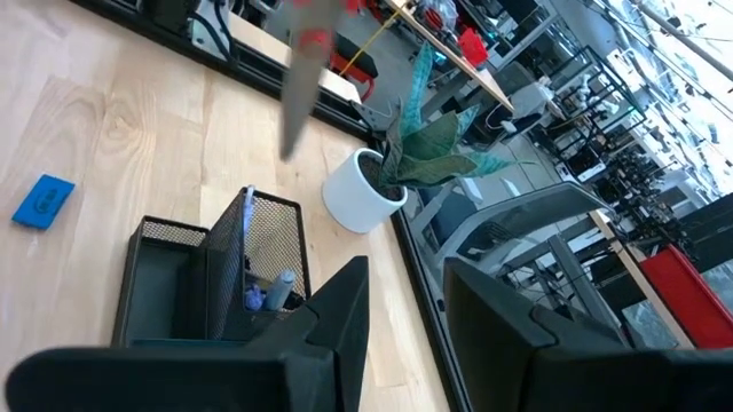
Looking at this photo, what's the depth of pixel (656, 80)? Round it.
about 14 ft
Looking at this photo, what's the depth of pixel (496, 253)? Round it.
about 5 ft
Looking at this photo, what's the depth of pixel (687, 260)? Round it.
about 7 ft
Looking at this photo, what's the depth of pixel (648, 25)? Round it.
about 14 ft
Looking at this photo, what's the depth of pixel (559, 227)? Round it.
about 8 ft
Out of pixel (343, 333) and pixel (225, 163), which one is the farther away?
pixel (225, 163)
